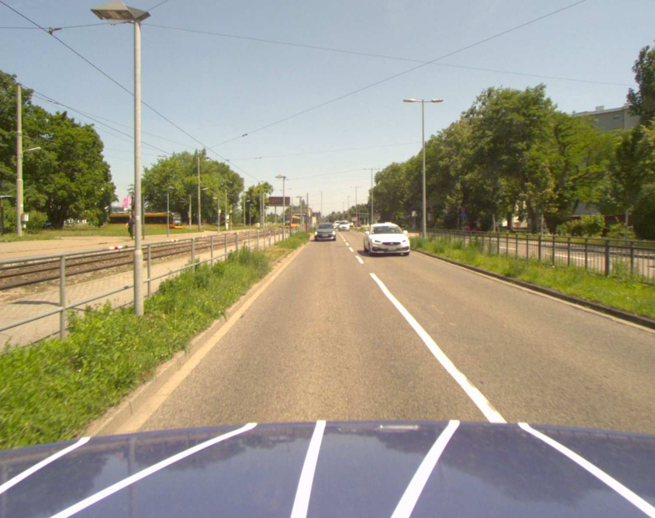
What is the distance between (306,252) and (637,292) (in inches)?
609

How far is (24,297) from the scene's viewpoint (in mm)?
8641

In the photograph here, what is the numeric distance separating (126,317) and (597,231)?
117 feet

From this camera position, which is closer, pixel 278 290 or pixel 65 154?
pixel 278 290

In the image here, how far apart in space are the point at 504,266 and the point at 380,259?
602cm

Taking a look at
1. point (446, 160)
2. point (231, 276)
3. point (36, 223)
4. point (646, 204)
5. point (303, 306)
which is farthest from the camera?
point (446, 160)

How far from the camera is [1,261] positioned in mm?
13399

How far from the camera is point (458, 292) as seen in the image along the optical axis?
9211mm

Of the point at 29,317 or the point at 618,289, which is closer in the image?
the point at 29,317

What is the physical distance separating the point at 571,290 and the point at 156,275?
9.56 m

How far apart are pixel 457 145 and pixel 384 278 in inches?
2156

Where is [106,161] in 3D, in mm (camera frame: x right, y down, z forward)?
(-31760, -14044, 54984)

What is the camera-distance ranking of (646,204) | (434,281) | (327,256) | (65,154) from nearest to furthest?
(434,281)
(327,256)
(646,204)
(65,154)

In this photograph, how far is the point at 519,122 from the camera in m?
38.6

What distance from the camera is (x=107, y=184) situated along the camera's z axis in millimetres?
54992

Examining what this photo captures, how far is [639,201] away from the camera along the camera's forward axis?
22.5m

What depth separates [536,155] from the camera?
36.9 metres

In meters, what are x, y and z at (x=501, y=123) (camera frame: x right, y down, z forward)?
(18.33, -14.22, 40.71)

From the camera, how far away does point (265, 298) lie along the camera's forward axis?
866 cm

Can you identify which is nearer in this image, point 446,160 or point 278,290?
point 278,290

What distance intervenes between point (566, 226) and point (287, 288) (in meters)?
35.3

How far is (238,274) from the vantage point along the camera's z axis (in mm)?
9575

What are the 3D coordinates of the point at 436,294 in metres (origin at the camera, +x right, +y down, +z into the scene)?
(2.42, 0.77, 8.96)
